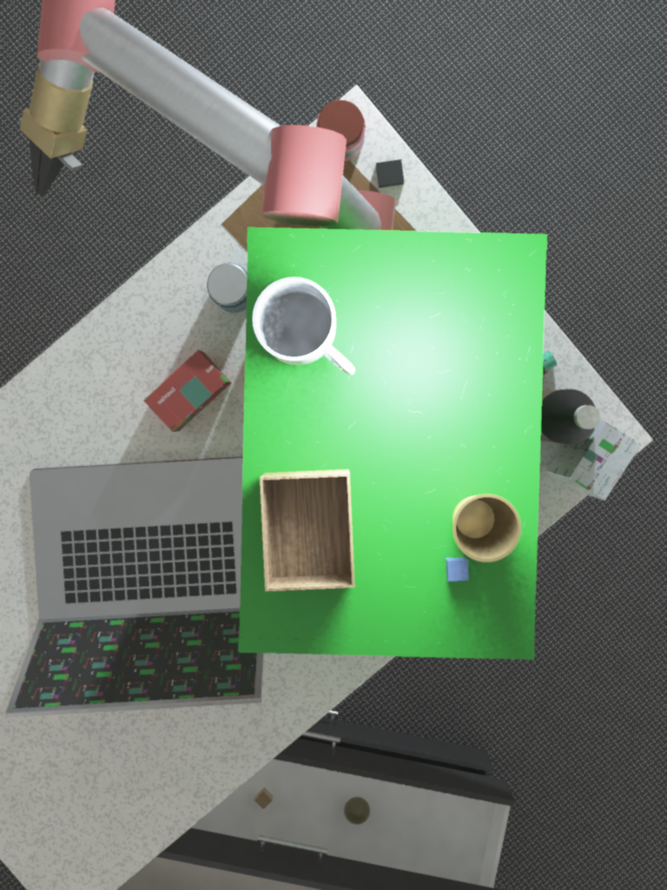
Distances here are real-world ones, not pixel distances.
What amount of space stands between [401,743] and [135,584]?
972 millimetres

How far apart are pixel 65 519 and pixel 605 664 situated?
1376 millimetres

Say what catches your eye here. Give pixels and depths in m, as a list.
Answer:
- bin [307, 530]: 1.164 m

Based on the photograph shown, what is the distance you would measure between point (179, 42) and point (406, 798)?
5.603 feet

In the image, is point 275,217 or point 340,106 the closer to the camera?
point 275,217

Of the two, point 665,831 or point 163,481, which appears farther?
point 665,831

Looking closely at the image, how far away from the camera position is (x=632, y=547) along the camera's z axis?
2517 millimetres

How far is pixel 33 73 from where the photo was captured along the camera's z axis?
2.486m

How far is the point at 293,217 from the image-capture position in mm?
1197

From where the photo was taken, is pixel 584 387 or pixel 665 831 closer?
pixel 584 387

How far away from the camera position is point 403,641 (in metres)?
1.170

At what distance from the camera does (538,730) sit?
2.531 metres

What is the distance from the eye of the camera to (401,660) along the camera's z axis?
2526 millimetres

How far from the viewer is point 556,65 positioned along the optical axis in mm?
2484

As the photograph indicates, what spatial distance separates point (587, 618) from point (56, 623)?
51.46 inches

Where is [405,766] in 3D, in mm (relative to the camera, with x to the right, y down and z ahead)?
(143, 641, 2215)

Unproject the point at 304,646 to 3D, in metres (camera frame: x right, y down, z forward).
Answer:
(-0.031, 0.212, 1.170)

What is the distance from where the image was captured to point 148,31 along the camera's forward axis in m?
2.482
